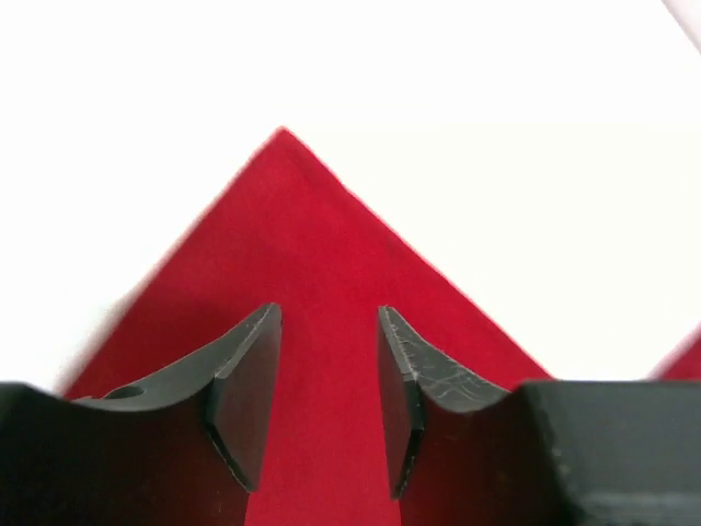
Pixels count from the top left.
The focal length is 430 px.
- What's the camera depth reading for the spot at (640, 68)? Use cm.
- 30 cm
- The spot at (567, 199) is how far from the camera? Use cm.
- 29 cm
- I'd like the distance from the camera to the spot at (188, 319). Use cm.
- 20 cm
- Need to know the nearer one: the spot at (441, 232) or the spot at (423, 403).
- the spot at (423, 403)
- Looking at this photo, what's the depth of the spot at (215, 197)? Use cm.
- 20 cm
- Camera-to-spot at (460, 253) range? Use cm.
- 26 cm
